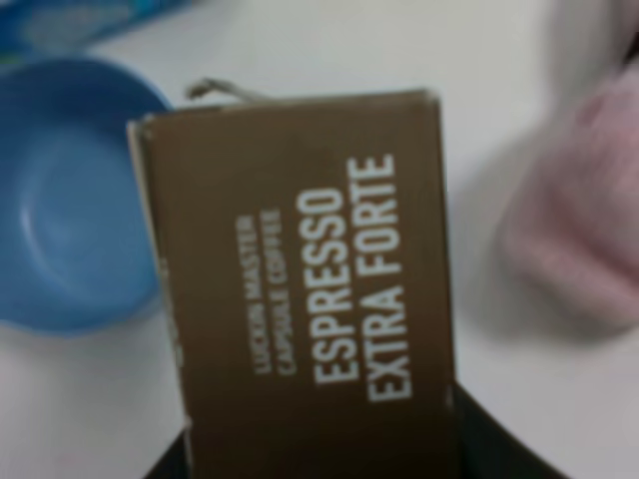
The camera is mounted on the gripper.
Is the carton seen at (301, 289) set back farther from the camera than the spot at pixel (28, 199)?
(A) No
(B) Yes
A

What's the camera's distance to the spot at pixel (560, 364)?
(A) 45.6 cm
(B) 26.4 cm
B

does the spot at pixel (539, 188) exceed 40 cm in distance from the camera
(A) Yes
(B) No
B

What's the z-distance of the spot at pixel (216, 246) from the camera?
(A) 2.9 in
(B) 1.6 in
A

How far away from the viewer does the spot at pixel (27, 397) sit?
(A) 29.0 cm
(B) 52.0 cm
A

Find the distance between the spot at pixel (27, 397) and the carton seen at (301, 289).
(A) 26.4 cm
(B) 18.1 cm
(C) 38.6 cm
A

